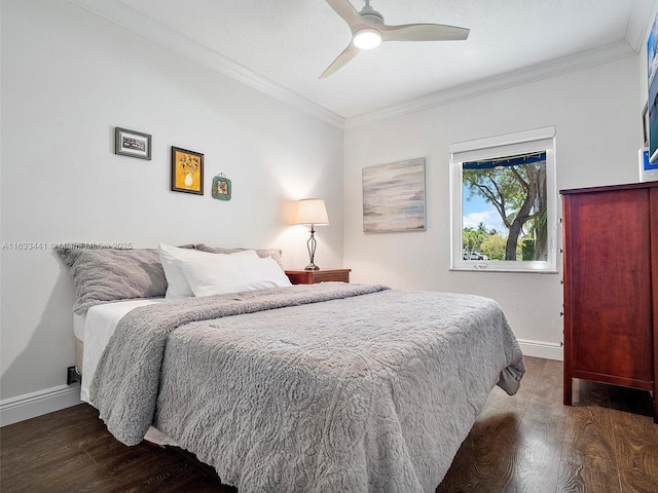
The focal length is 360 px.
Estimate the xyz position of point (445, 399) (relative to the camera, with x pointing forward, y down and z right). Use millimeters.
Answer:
(1136, 482, 368)

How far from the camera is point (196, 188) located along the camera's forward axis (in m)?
2.79

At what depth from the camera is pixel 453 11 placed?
2.36m

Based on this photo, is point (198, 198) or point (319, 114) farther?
point (319, 114)

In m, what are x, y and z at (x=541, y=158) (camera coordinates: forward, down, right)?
(3.10, -0.76, 1.83)

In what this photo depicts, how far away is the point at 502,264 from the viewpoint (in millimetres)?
3287

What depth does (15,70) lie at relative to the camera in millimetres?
1926

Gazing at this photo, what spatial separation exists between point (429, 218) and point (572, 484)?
101 inches

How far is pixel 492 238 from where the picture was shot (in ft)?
11.0

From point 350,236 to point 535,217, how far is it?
1.91m

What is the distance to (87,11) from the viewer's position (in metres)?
2.21

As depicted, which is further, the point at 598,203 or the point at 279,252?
the point at 279,252

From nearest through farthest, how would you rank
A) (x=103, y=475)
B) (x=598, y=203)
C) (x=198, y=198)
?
(x=103, y=475)
(x=598, y=203)
(x=198, y=198)

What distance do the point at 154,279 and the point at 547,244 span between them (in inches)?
120

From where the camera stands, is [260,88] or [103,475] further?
[260,88]

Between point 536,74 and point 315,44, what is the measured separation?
6.21 ft

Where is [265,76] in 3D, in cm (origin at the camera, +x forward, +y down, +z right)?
(325, -153, -57)

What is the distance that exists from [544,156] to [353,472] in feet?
10.5

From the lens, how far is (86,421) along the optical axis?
189cm

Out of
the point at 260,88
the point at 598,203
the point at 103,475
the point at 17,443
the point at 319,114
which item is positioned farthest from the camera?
the point at 319,114

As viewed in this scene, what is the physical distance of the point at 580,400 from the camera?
209 cm

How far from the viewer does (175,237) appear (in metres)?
2.64

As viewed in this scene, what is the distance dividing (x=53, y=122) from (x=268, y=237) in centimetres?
179
